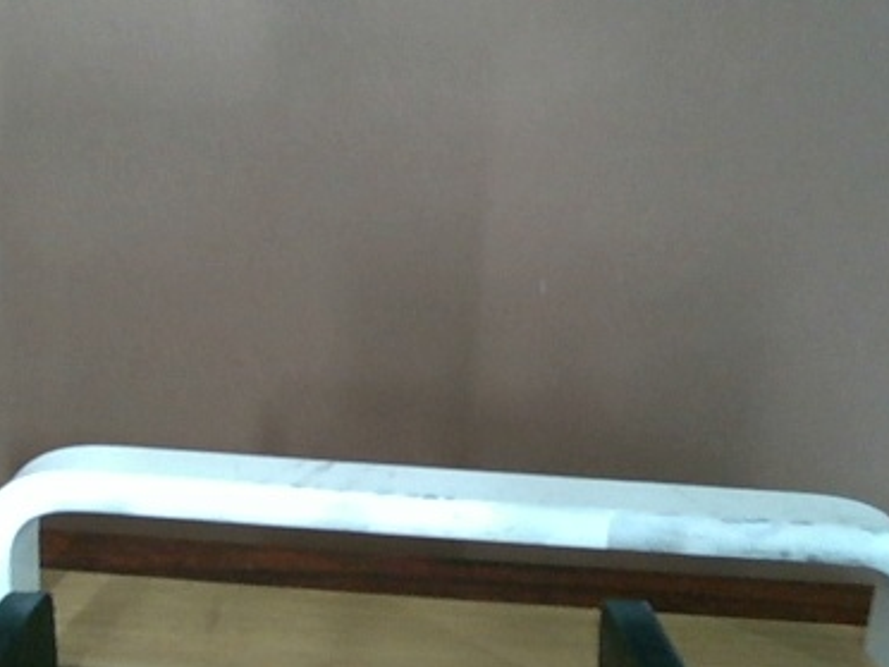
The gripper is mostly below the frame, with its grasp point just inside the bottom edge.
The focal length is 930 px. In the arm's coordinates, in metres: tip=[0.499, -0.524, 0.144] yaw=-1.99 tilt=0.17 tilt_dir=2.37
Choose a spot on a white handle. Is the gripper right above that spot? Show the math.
White handle: pixel (524, 510)
Spot straight below the gripper: (379, 373)
Error right in the picture ≈ 0.036 m
Error up in the picture ≈ 0.023 m (as if seen from straight overhead; perspective puts the point's pixel below the landing spot)
Picture right, in the arm's axes = (cos(yaw), sin(yaw)) = (cos(-1.99), sin(-1.99)) = (-0.407, -0.913)
Picture up, in the arm's axes = (-sin(yaw), cos(yaw)) = (0.913, -0.407)
Move = error right × picture right + error up × picture up = 0.036 × (-0.407, -0.913) + 0.023 × (0.913, -0.407) = (0.006, -0.042) m
New position = tip + move = (0.499, -0.524) + (0.006, -0.042) = (0.505, -0.566) m
Length of the move = √(0.006² + (-0.042)²) = 0.042 m
Lined up (within 0.02 m)? 0.042 ≥ 0.02, so no
